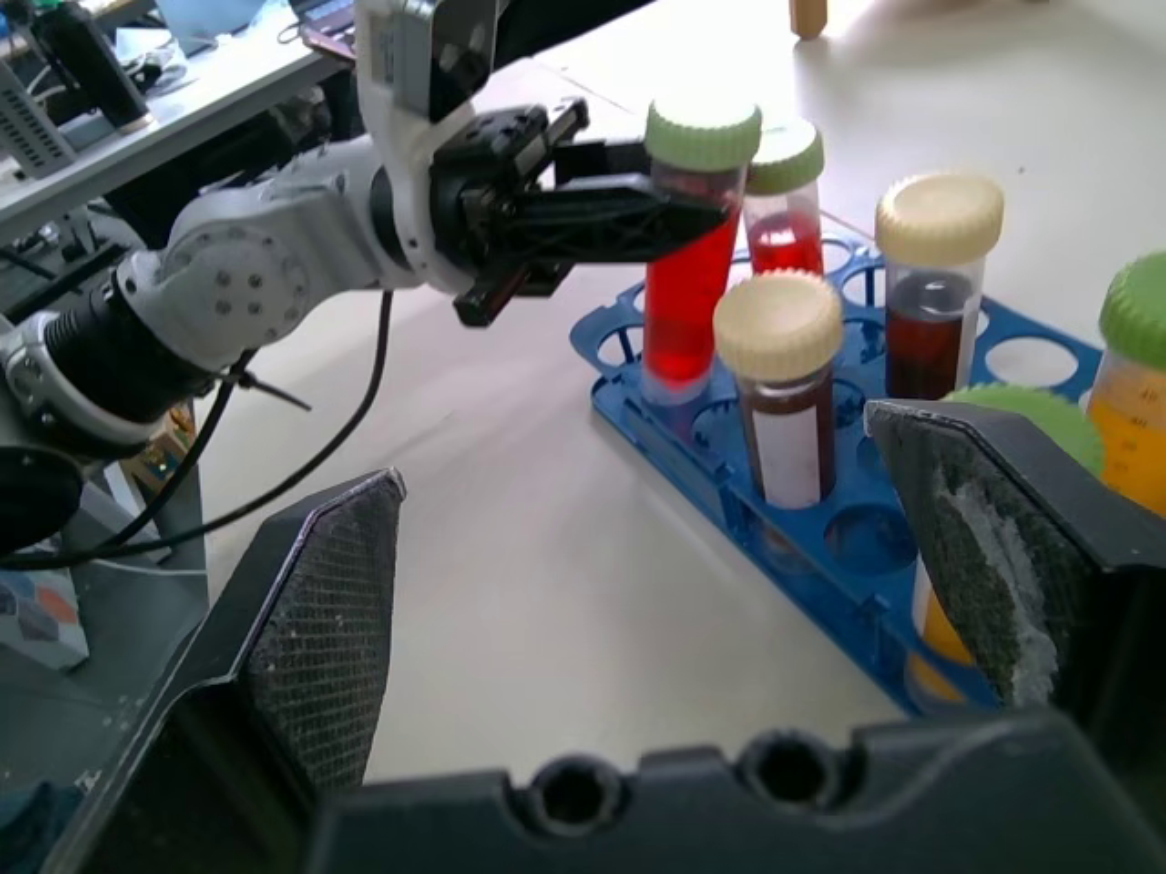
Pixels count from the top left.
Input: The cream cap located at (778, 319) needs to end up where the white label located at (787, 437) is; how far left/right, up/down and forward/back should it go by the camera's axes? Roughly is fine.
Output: right: 1 cm / down: 3 cm / forward: 2 cm
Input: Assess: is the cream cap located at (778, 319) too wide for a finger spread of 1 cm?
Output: yes
